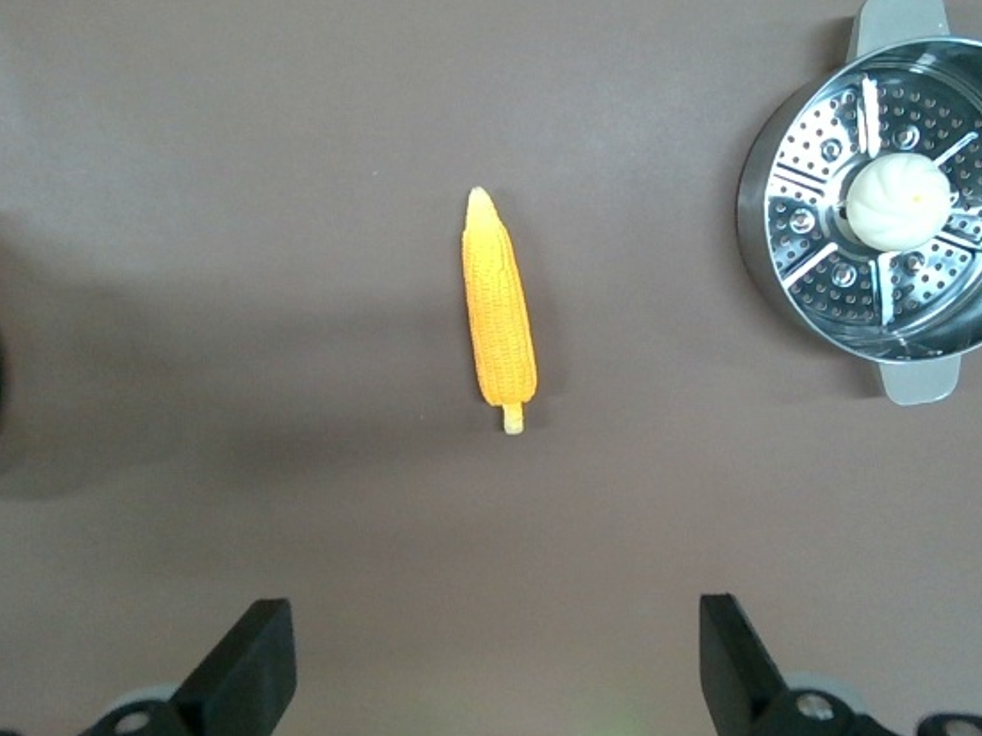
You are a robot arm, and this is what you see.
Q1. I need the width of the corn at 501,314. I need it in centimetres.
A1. 4.8 cm

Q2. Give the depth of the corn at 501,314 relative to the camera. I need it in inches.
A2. 21.9 in

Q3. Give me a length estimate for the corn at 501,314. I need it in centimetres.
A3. 20.9 cm

